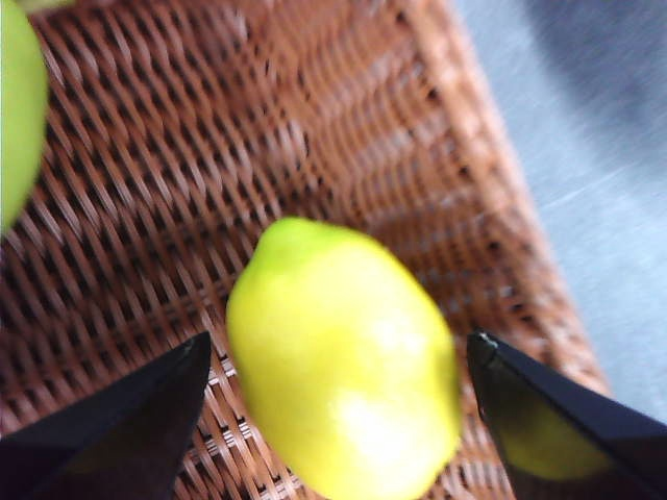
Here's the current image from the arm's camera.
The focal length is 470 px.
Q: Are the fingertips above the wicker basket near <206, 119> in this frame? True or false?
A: False.
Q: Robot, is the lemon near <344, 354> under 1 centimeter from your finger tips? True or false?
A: False.
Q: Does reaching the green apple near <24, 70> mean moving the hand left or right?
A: Left.
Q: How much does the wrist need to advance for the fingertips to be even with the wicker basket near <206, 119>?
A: 4.2 centimeters.
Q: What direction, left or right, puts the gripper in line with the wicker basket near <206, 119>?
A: Left.
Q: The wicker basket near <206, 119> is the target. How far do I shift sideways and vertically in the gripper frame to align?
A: 4.3 centimeters left, 5.8 centimeters up.
